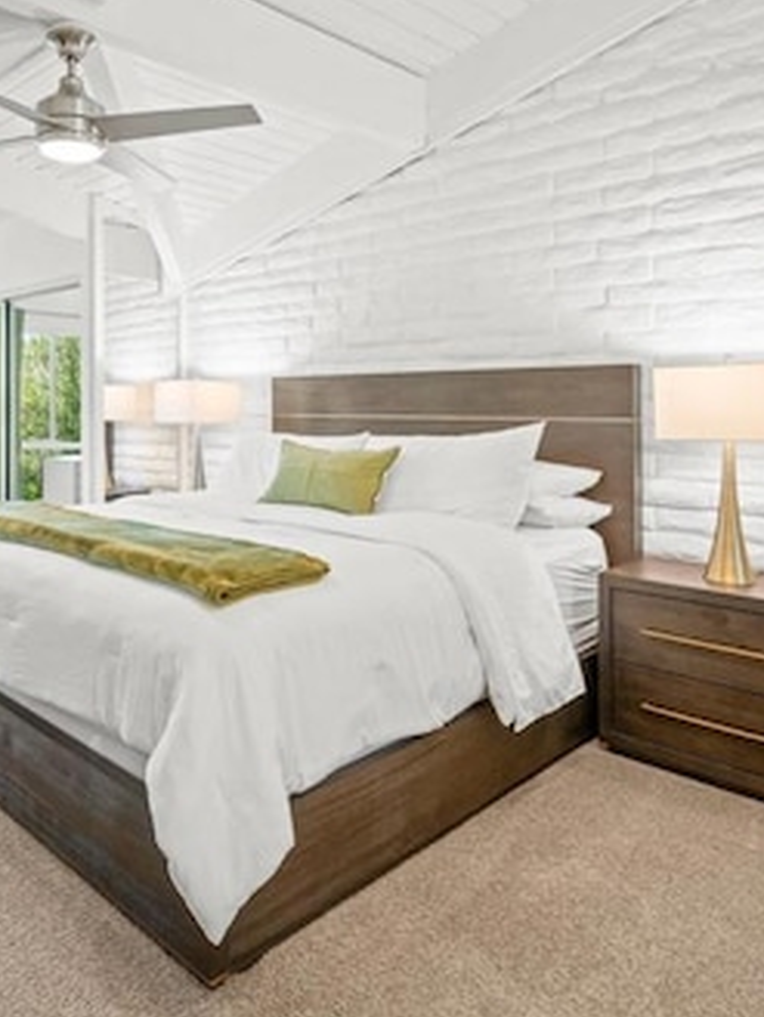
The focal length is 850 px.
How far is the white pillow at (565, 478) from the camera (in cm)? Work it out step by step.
Edge pixels: (530, 474), (600, 480)
Real size ≈ 28.6 cm
Size in pixels = √((600 - 530)² + (480 - 474)²) = 70 px
Distance from the camera = focal length · real size / size in pixels = 850 · 28.6 / 70 = 347.3 cm
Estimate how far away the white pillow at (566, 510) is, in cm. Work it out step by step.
Edge pixels: (524, 511), (610, 514)
Real size ≈ 33.7 cm
Size in pixels = √((610 - 524)² + (514 - 511)²) = 86 px
Distance from the camera = focal length · real size / size in pixels = 850 · 33.7 / 86 = 333.1 cm
